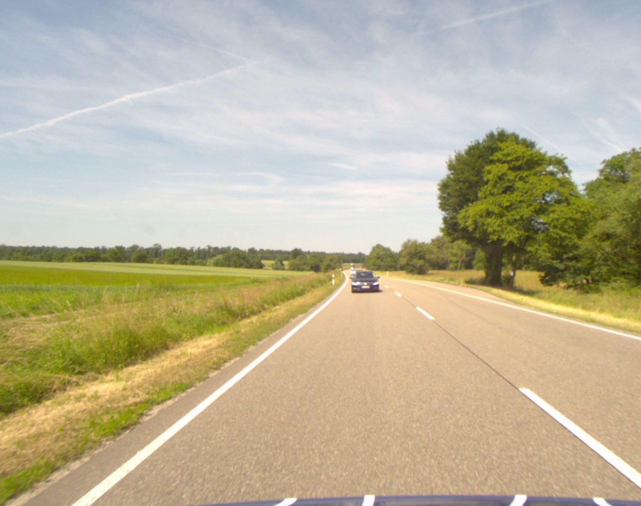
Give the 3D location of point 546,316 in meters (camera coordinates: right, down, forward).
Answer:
(7.54, 2.09, 13.91)

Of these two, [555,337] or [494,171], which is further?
[494,171]

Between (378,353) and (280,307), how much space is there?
471 inches

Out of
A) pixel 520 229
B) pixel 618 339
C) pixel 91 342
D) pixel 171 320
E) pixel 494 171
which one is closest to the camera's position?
pixel 91 342

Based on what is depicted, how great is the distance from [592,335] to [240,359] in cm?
809

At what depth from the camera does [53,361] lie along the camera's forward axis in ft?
23.1

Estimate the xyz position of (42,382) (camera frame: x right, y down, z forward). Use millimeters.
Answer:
(-3801, 1822, 6671)

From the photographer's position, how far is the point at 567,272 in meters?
43.2

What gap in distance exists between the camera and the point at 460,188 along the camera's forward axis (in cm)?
3454

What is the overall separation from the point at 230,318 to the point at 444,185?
29701mm

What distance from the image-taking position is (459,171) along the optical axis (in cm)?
3753

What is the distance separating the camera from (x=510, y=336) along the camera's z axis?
984 cm

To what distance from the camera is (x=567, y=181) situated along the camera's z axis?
32.5m

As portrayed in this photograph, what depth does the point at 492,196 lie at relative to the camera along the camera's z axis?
32687 mm

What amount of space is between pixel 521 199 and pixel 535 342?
23387 mm

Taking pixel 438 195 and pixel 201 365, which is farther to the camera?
pixel 438 195

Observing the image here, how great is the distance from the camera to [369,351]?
895 centimetres

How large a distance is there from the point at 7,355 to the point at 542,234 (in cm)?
3058

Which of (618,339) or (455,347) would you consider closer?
(455,347)

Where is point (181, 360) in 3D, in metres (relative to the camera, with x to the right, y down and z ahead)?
(-2.55, 2.06, 8.74)

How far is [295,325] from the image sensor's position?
1359cm

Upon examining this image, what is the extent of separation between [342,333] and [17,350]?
6.64 m

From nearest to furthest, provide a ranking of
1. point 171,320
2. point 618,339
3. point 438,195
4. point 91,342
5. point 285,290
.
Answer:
point 91,342 < point 618,339 < point 171,320 < point 285,290 < point 438,195
